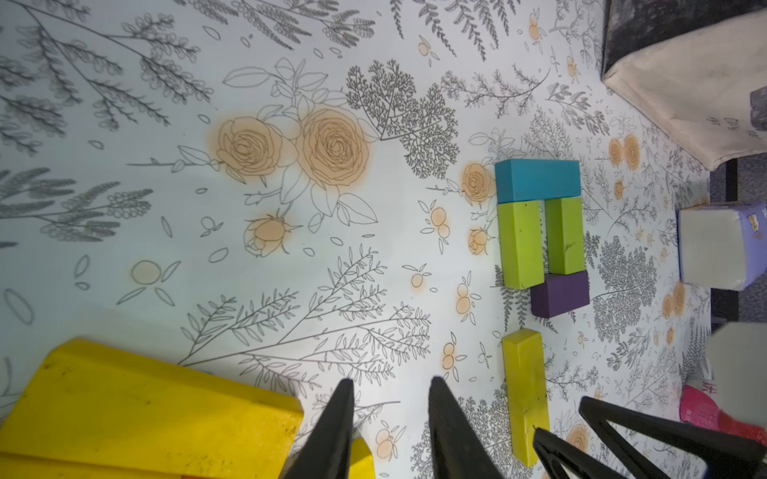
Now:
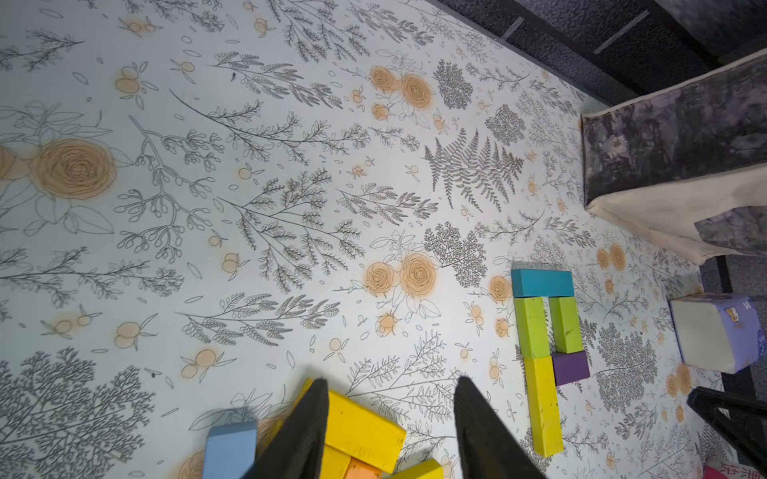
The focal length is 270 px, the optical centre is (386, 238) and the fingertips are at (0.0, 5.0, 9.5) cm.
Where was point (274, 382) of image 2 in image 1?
out of view
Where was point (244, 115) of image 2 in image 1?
out of view
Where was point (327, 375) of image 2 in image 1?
[125, 333]
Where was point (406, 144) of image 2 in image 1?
out of view
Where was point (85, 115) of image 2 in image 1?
out of view
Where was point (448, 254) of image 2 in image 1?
[392, 118]
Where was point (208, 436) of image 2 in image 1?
out of view
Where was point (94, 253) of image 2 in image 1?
out of view
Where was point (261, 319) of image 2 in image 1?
out of view
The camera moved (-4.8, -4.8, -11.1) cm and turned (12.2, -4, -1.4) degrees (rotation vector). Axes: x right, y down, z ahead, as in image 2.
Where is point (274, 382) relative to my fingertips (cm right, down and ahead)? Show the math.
In image 1: out of view, so can't triangulate
Estimated depth ≈ 19.9 cm
Right of the camera ≈ -8.3 cm
Down from the camera ≈ 10.0 cm
Offset = (right, down, depth) − fingertips = (-8.3, 10.0, 19.9) − (0.0, 5.0, 9.5) = (-8.3, 5.0, 10.4) cm
Between the fingers? no
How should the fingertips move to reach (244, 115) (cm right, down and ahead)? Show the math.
In image 1: out of view, so can't triangulate
Estimated depth ≈ 22.3 cm
Right of the camera ≈ -11.8 cm
Down from the camera ≈ -9.5 cm
Offset = (right, down, depth) − fingertips = (-11.8, -9.5, 22.3) − (0.0, 5.0, 9.5) = (-11.8, -14.5, 12.8) cm
Between the fingers? no
